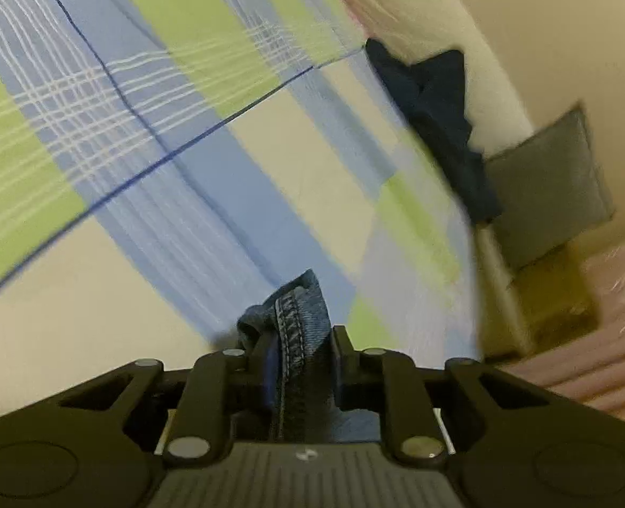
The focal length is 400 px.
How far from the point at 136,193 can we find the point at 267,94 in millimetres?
200

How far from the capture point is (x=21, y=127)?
146 mm

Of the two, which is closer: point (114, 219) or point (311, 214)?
point (114, 219)

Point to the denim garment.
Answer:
(299, 323)

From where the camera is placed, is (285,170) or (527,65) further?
(527,65)

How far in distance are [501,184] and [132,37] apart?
3.156 ft

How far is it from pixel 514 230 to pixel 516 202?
0.301ft

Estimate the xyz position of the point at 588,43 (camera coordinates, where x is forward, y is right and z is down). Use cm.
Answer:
(86.3, 84.4, -62.0)

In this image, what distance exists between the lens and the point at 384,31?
0.844 meters

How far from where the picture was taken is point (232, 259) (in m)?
0.232

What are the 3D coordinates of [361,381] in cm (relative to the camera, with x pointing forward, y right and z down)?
(9.6, 1.2, 3.2)

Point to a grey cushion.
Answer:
[547, 196]

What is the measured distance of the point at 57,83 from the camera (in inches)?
6.65

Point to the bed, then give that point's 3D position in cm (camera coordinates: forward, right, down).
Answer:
(47,109), at (16.1, -13.5, -7.2)

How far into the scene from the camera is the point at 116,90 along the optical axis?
0.204m

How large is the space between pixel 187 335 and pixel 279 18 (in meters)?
0.429

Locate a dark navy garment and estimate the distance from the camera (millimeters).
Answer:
[435,109], 725 millimeters

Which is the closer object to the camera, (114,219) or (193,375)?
(193,375)

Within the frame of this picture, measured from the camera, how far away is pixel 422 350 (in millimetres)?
385

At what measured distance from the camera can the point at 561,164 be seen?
2.935 feet

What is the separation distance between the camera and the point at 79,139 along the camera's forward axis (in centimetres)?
17.4
